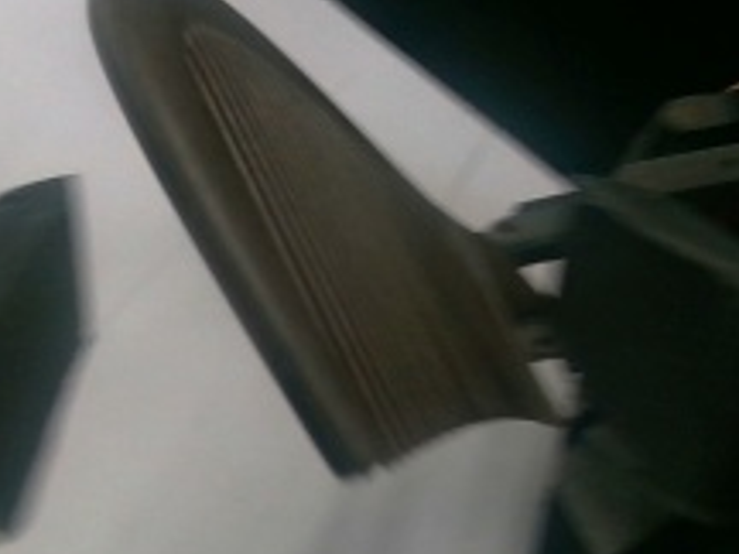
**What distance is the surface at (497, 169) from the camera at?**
approx. 49.6 centimeters

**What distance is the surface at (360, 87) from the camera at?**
approx. 46.3 centimeters

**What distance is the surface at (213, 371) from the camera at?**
approx. 28.6 centimeters

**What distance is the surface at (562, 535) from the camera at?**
approx. 34.0 centimeters

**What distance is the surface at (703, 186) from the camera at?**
approx. 20.2 centimeters

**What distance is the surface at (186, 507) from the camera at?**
approx. 24.8 centimeters

